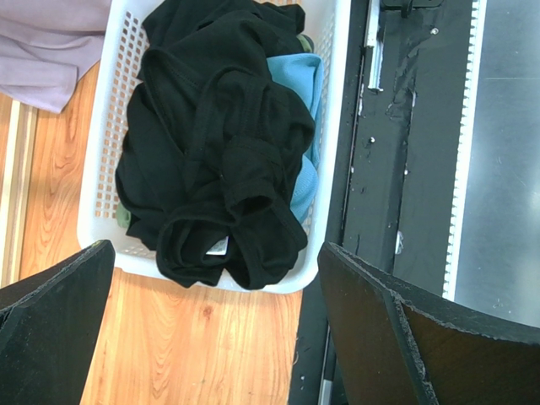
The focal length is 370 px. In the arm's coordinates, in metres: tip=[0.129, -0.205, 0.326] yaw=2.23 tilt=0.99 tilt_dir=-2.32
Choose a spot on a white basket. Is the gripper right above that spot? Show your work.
White basket: pixel (123, 42)
Spot straight below the gripper: (266, 245)
Gap right in the image ≈ -0.172 m
Gap up in the image ≈ 0.237 m
Image right, in the arm's axes = (cos(yaw), sin(yaw)) = (cos(2.23), sin(2.23)) = (-0.612, 0.790)
Image up, in the arm's axes = (-sin(yaw), cos(yaw)) = (-0.790, -0.612)
Move = gap right × image right + gap up × image up = -0.172 × (-0.612, 0.790) + 0.237 × (-0.790, -0.612) = (-0.082, -0.281) m
Goal = tip + move = (0.129, -0.205) + (-0.082, -0.281) = (0.047, -0.486) m
Length of the move = √((-0.082)² + (-0.281)²) = 0.293 m
Lined up (within 0.02 m)? 0.293 ≥ 0.02, so no
